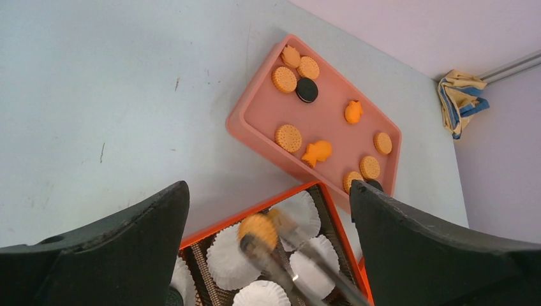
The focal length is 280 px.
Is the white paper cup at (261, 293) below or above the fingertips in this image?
The white paper cup at (261, 293) appears below the fingertips in the image.
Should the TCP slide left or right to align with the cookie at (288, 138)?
To reach the cookie at (288, 138), the hand has to go right.
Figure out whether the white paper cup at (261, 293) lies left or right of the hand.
Measured against the claw, the white paper cup at (261, 293) lies left.
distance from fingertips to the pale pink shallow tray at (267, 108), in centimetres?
The pale pink shallow tray at (267, 108) sits 32.1 centimetres from the gripper's fingertips.
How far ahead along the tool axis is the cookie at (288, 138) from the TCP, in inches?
In the gripper's forward direction, the gap from the tips to the cookie at (288, 138) measures 8.7 inches.
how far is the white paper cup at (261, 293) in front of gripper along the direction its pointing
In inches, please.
Only counting the approach direction, the white paper cup at (261, 293) is forward of the fingertip plane by 0.4 inches.
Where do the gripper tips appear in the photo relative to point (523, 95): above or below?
In the photo, the gripper tips are below point (523, 95).
